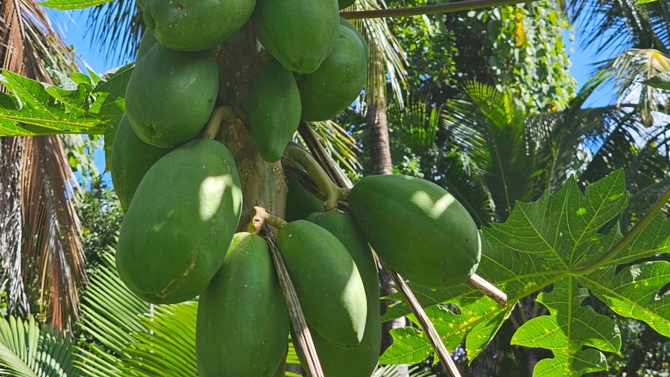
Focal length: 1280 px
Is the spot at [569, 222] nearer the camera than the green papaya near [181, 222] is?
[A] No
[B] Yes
A
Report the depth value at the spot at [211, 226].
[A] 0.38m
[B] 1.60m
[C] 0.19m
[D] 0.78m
B
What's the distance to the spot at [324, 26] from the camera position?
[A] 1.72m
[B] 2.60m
A
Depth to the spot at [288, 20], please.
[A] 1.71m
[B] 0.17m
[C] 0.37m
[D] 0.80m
A
